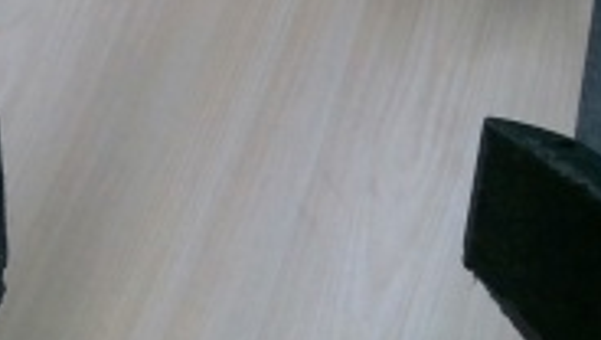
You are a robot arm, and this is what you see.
1. Using depth, how far is the surface at (338, 240) from the surface at (341, 292)? Roughly is fine.
2 cm.
2. how far apart the surface at (485, 47) and the surface at (70, 325)
Roughly is fine.
22 cm.
3. How far from the camera would you say the surface at (485, 47) is? Roughly is fine.
34 cm.
4. So how far away from us is the surface at (70, 325) in this picture? Roughly is fine.
24 cm.
5. What's the distance from my viewpoint to the surface at (357, 292)? Roughly is fine.
28 cm.
